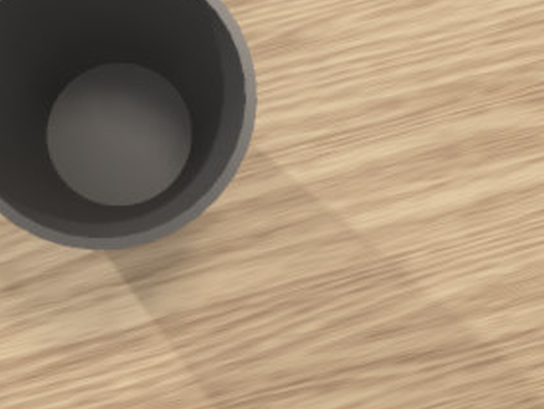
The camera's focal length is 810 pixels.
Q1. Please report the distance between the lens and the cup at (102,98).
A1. about 279 millimeters

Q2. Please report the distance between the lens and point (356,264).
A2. about 291 millimeters

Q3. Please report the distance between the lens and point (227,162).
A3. about 212 millimeters

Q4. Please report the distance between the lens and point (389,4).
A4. about 298 millimeters

